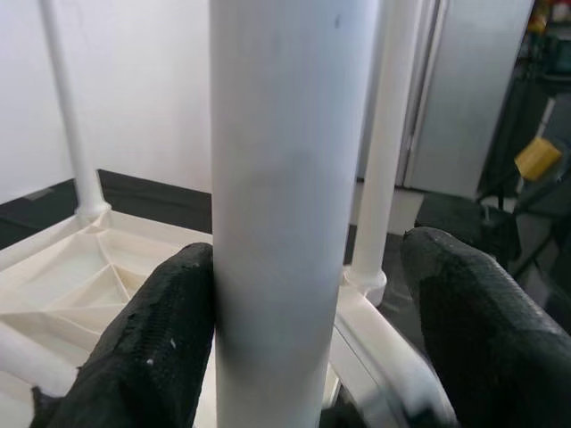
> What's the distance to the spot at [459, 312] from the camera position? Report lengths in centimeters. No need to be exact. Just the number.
7
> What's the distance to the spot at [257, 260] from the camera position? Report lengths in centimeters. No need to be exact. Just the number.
8
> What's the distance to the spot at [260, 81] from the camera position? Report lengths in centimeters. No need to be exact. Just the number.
7
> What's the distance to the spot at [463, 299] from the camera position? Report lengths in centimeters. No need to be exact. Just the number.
7
